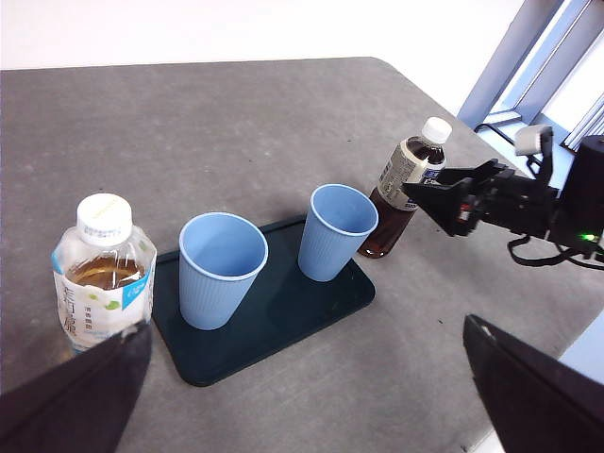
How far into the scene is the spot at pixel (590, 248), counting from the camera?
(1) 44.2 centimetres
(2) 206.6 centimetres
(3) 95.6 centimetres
1
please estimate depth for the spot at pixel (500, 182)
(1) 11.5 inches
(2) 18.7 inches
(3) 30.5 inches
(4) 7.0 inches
2
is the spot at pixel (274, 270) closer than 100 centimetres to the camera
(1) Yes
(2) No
1
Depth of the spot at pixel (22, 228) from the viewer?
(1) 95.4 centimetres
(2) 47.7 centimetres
2
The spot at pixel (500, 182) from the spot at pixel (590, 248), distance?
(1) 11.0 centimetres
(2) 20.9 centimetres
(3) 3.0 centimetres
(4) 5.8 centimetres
1
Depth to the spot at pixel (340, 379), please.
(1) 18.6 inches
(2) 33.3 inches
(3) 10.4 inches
1
